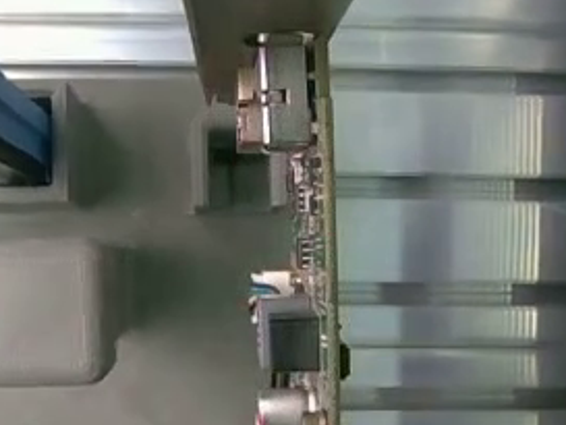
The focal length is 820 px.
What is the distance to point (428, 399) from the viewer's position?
306 mm

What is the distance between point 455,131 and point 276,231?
77 mm

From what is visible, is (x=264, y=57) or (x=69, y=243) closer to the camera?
(x=264, y=57)

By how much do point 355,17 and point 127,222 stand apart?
11.3 centimetres

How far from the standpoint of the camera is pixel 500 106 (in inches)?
12.39

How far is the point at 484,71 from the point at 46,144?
163 mm

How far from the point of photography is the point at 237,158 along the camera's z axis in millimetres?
280

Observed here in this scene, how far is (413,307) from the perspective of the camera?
1.011ft

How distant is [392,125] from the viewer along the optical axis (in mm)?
311

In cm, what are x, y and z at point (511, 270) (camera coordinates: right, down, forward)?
(8.6, 2.2, 31.2)

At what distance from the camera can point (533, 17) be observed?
317mm

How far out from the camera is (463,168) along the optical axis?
312 mm

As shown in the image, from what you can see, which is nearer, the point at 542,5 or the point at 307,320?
the point at 307,320

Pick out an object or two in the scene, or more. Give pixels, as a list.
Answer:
- gpu (316, 260)

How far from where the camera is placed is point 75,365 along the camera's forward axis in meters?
0.154

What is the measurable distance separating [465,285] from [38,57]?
18.0 centimetres

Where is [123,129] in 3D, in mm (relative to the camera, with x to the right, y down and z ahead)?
(-58, -30, 298)

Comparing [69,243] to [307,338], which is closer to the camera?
[307,338]
